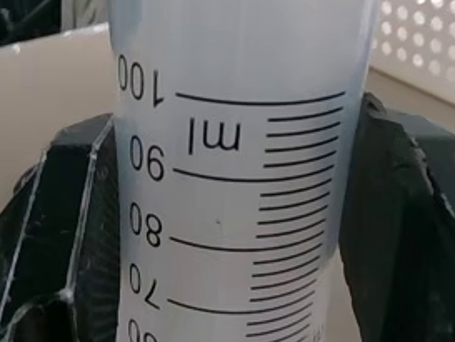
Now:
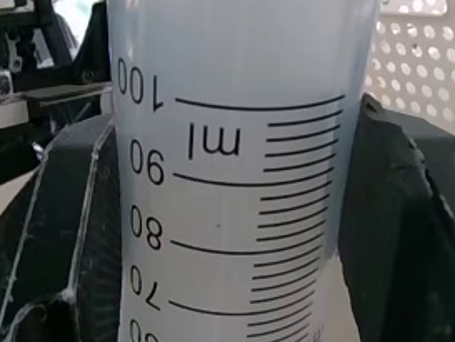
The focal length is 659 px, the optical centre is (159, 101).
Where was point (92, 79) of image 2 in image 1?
out of view
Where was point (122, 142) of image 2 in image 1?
on the gripper
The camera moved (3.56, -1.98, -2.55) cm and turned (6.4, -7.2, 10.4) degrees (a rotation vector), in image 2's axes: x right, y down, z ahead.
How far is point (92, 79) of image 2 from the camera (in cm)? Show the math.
Match in image 1: out of view, so can't triangulate
Depth ≈ 20.9 cm
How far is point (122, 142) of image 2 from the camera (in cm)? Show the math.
Match in image 1: it moves with the camera, so can't triangulate
Depth ≈ 8.4 cm
